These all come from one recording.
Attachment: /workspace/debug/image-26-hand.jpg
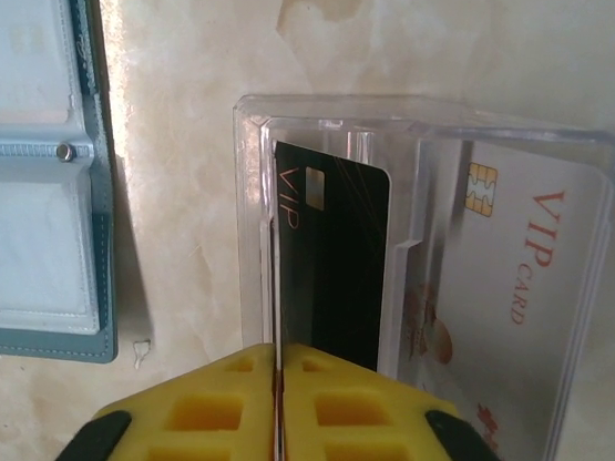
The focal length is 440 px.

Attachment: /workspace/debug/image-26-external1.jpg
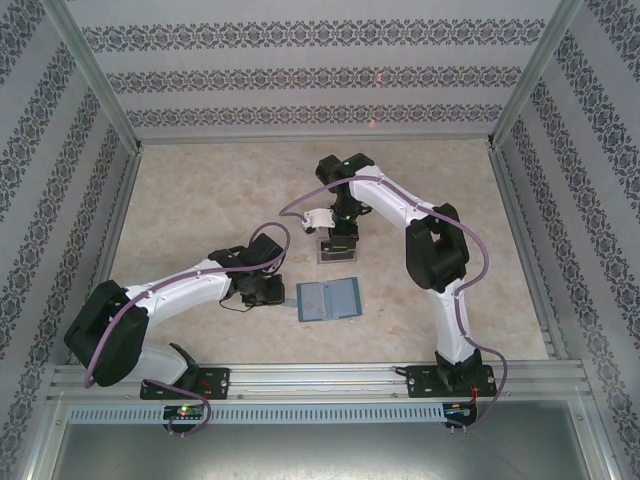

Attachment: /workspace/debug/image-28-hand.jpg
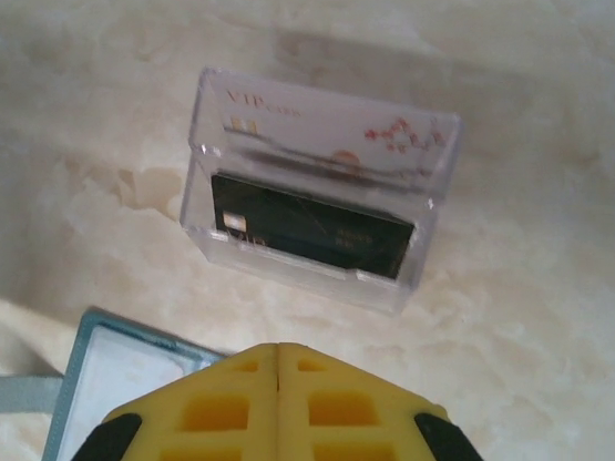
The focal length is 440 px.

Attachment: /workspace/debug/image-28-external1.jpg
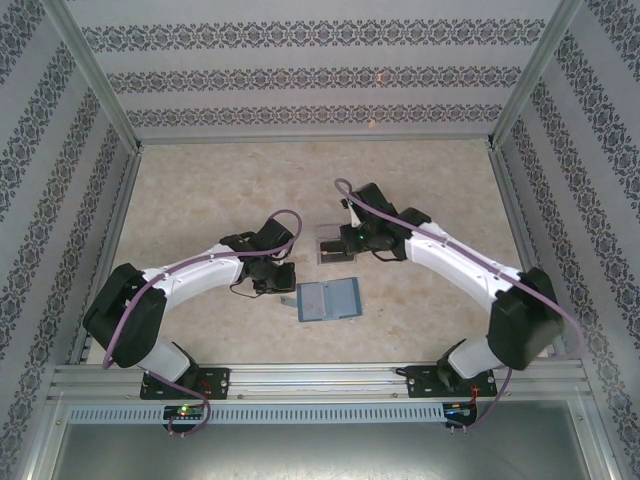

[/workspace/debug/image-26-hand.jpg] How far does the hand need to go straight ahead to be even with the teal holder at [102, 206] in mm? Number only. 73
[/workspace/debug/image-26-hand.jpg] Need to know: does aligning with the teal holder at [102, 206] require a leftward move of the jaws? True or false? True
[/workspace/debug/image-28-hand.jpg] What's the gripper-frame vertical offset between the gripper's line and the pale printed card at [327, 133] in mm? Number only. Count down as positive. -19
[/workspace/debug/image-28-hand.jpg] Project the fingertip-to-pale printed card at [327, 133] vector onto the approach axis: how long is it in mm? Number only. 104
